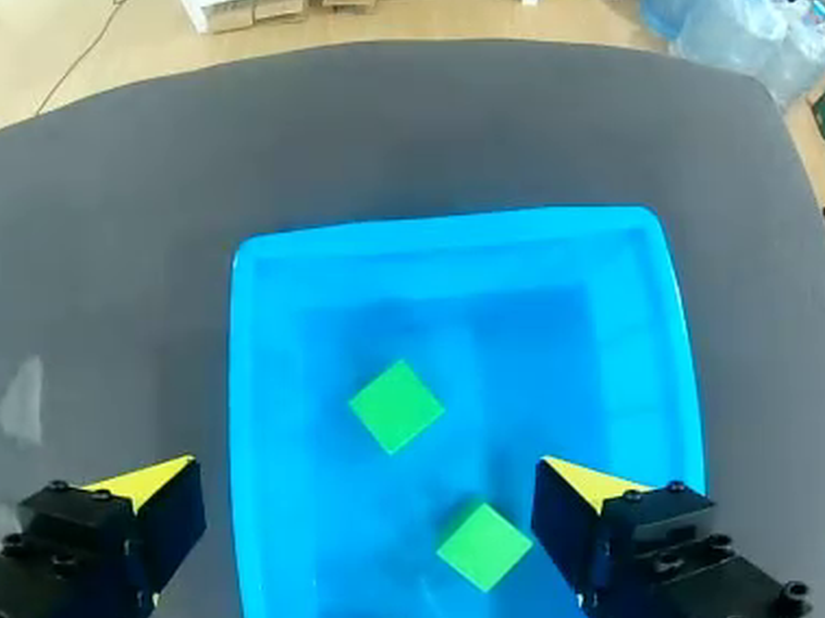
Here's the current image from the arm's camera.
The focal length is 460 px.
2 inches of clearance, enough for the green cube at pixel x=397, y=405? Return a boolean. true
